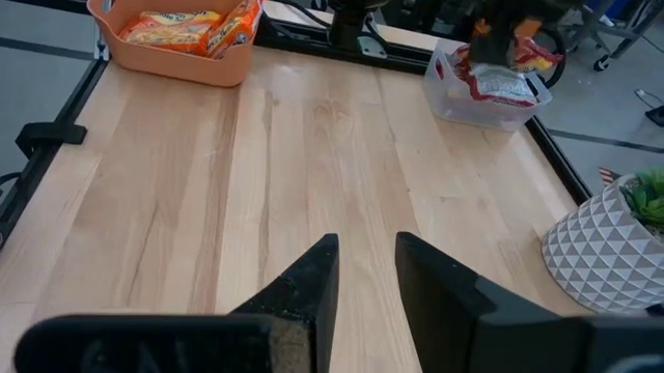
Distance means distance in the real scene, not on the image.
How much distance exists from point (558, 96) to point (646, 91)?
4.495 ft

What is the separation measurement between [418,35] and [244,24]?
0.473m

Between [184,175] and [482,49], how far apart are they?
42.5 cm

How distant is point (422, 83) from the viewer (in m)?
0.634

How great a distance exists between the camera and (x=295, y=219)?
1.262 ft

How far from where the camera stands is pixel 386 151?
498 mm

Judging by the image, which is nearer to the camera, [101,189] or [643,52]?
[101,189]

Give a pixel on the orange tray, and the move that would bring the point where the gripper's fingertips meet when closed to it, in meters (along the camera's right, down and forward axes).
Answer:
(167, 54), offset (-0.229, -0.195, 0.332)

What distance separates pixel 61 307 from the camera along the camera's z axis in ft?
0.901

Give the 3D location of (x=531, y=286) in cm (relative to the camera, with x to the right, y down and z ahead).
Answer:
(24.4, 12.2, 41.0)

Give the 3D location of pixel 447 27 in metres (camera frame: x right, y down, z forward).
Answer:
(0.951, -1.332, 2.773)

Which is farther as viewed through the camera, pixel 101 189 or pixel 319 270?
pixel 101 189

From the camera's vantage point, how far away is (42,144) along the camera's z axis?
36.3 centimetres

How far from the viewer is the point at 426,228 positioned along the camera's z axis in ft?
1.395

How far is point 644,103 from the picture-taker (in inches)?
122.37

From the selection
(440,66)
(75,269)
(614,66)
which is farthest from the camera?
(614,66)

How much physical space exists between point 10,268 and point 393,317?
0.346 m

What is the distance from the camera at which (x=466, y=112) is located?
57.9cm
